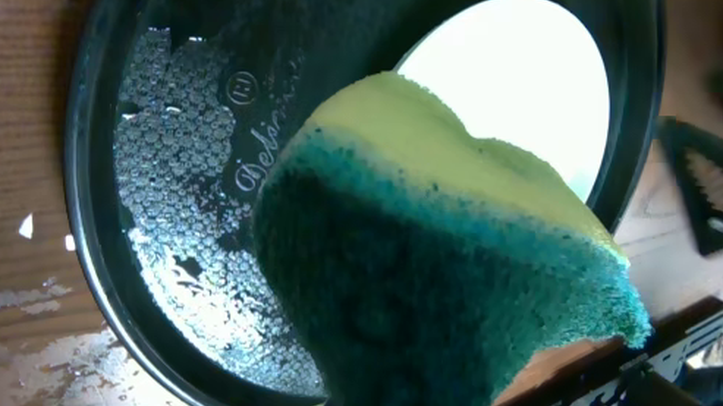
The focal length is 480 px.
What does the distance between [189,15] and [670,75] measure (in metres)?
0.355

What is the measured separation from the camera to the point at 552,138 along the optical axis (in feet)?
1.027

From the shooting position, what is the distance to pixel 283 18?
20.7cm

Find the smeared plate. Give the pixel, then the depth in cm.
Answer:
[514, 53], 27.3 cm

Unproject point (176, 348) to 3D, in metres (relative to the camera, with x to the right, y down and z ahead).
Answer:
(-0.089, 0.070, 0.235)

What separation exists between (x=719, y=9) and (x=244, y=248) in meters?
0.404

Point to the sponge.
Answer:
(437,245)

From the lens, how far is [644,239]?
0.435 m

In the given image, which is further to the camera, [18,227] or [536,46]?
[536,46]

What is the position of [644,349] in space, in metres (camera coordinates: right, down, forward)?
(0.306, 0.159, 0.486)

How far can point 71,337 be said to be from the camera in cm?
22.3

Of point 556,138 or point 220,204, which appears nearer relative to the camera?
point 220,204

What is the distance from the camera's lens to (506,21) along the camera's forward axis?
0.858 feet

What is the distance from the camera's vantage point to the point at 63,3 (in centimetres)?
17.8

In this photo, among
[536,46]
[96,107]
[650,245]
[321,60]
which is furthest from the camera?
[650,245]

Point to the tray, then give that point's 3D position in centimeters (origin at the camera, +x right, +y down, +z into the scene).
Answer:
(160, 172), at (-8.4, -1.3, 20.6)

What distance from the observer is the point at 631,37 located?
315 mm

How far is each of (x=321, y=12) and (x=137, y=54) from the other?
7.7 centimetres

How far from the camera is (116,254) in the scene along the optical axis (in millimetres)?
208
